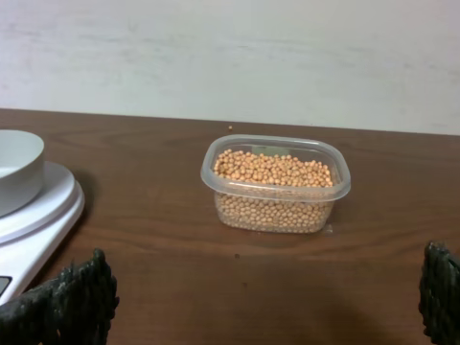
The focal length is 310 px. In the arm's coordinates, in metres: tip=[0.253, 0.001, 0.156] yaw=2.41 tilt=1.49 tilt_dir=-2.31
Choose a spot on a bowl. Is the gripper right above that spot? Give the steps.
Bowl: pixel (0, 154)
Where the gripper would land: below the image
Error right in the image ≈ -0.280 m
Error up in the image ≈ 0.236 m
Image right, in the arm's axes = (cos(yaw), sin(yaw)) = (cos(2.41), sin(2.41)) = (-0.744, 0.668)
Image up, in the arm's axes = (-sin(yaw), cos(yaw)) = (-0.668, -0.744)
Move = error right × image right + error up × image up = -0.280 × (-0.744, 0.668) + 0.236 × (-0.668, -0.744) = (0.051, -0.363) m
New position = tip + move = (0.253, 0.001) + (0.051, -0.363) = (0.304, -0.362) m
Length of the move = √(0.051² + (-0.363)²) = 0.367 m
Lined up (within 0.02 m)? 0.367 ≥ 0.02, so no
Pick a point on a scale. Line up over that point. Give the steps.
Scale: pixel (7, 244)
Where the gripper would land: below the image
Error right in the image ≈ -0.226 m
Error up in the image ≈ 0.147 m
Image right, in the arm's axes = (cos(yaw), sin(yaw)) = (cos(2.41), sin(2.41)) = (-0.744, 0.668)
Image up, in the arm's axes = (-sin(yaw), cos(yaw)) = (-0.668, -0.744)
Move = error right × image right + error up × image up = -0.226 × (-0.744, 0.668) + 0.147 × (-0.668, -0.744) = (0.070, -0.260) m
New position = tip + move = (0.253, 0.001) + (0.070, -0.260) = (0.323, -0.259) m
Length of the move = √(0.070² + (-0.260)²) = 0.269 m
Lined up before moving (within 0.02 m)? 0.269 ≥ 0.02, so no
